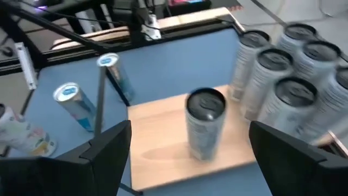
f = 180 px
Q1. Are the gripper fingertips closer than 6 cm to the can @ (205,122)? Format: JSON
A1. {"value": false}

